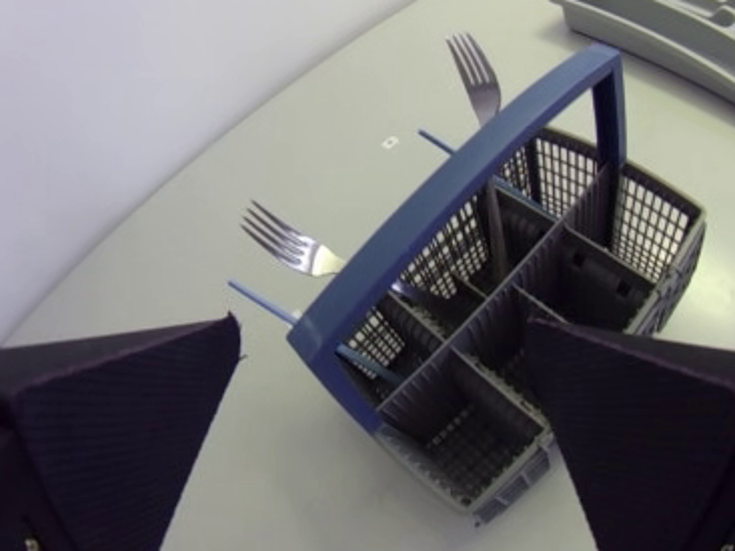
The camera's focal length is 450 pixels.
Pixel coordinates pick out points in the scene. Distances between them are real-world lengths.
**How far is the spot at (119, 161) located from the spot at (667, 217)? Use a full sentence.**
In the real scene, the spot at (119, 161) and the spot at (667, 217) are separated by 68.7cm, point to point.

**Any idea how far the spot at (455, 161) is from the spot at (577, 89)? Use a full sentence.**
Taking depth into account, the spot at (455, 161) and the spot at (577, 89) are 7.1cm apart.

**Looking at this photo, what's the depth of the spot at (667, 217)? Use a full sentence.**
In this image, the depth of the spot at (667, 217) is roughly 25.3cm.

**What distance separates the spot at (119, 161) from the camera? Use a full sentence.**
The distance between the lens and the spot at (119, 161) is 60.1cm.

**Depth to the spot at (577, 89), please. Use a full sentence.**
In camera coordinates, the spot at (577, 89) has a depth of 17.5cm.

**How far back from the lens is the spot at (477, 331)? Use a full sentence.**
From the look of it, the spot at (477, 331) is 25.6cm from the camera.

